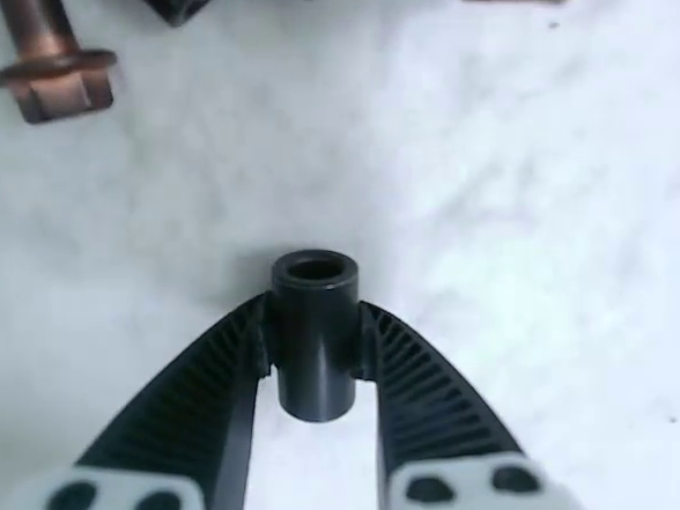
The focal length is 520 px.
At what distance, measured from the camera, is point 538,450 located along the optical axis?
16.4 cm

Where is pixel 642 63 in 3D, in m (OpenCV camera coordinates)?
(0.068, -0.043, 0.118)

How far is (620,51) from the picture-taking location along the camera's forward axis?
11.7 centimetres

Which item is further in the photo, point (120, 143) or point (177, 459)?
point (120, 143)

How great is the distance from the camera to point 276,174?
0.125 m

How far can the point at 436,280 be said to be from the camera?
0.138 m

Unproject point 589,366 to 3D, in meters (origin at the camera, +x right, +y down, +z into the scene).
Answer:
(0.071, 0.032, 0.149)

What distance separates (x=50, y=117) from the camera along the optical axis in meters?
0.106

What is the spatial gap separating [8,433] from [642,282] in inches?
7.22

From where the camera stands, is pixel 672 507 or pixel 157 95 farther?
pixel 672 507

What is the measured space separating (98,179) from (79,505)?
0.076 meters

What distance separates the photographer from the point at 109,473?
0.257 feet

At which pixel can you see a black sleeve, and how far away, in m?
[315,354], 0.124 m

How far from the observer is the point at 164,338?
0.470 ft

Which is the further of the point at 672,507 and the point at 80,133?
the point at 672,507

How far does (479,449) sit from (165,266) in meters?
0.088

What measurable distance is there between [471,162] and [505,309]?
0.042m

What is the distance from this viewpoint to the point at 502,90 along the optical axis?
11.9cm
